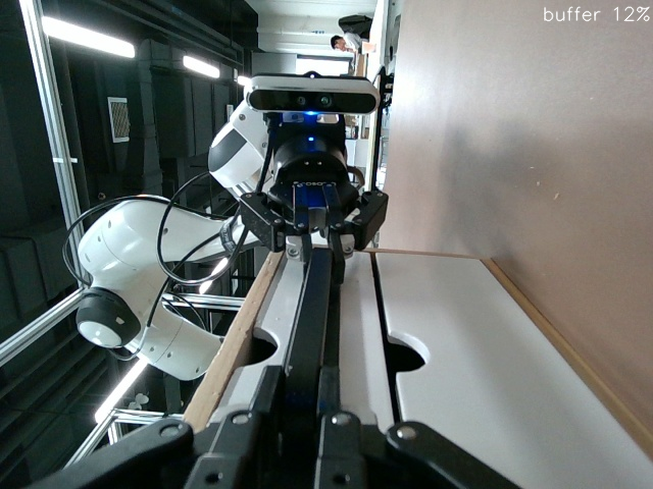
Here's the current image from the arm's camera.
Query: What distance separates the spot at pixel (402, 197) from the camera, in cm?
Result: ~94.8 cm
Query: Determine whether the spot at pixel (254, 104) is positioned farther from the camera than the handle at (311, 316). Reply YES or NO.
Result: YES
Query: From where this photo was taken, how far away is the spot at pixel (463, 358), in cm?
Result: ~21.5 cm
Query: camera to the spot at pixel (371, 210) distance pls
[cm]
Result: ~32.9 cm
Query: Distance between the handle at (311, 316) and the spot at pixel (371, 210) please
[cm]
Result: ~15.6 cm
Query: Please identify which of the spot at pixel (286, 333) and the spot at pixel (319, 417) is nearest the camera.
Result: the spot at pixel (319, 417)
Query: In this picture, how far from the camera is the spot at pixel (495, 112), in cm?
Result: ~38.7 cm
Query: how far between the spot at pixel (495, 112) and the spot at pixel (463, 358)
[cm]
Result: ~27.4 cm
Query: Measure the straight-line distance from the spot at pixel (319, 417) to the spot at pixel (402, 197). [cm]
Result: ~86.1 cm
